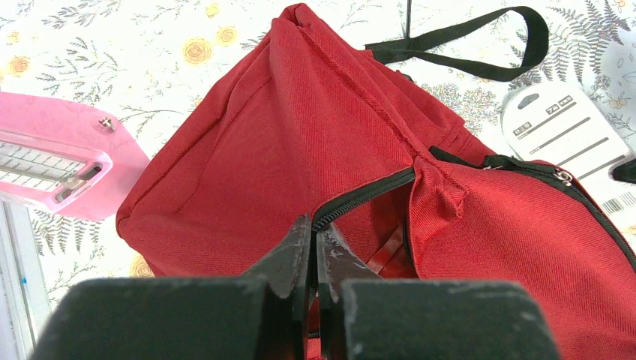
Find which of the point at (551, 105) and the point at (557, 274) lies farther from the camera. the point at (551, 105)
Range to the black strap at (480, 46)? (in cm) 37.4 cm
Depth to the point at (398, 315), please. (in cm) 3.2 cm
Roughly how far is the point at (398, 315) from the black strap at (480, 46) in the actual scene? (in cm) 42.4 cm
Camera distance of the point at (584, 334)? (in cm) 22.5 cm
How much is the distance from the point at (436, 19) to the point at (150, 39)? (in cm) 34.5 cm
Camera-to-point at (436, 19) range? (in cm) 37.9 cm
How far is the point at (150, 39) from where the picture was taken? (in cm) 39.0 cm
